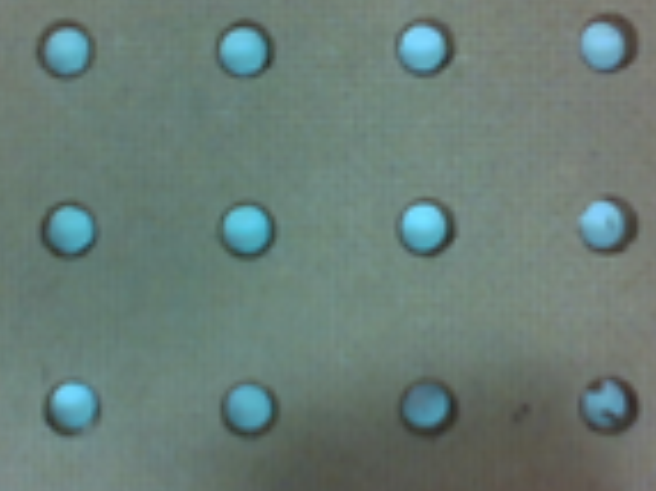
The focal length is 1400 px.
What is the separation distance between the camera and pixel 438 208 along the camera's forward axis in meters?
0.199

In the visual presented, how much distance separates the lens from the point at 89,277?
19.6 cm

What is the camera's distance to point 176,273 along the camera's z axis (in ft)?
0.646

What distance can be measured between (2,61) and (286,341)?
56 mm

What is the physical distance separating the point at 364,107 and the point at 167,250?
0.112ft

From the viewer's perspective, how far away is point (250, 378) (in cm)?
19.8

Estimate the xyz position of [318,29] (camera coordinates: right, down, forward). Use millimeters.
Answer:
(-1, -30, 198)

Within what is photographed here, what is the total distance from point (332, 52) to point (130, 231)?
3.8 centimetres

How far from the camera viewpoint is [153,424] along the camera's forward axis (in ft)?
0.646

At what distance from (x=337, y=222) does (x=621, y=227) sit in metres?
0.041

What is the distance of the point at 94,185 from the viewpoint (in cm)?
19.6

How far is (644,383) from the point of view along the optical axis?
20.0cm

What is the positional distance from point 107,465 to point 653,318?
0.260 ft

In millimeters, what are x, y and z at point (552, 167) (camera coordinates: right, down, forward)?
(31, -11, 200)

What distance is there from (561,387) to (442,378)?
17 millimetres

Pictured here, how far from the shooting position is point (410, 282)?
199 millimetres

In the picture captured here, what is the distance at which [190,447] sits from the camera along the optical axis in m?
0.197

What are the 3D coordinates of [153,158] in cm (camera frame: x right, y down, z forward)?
(-2.4, -1.2, 19.7)
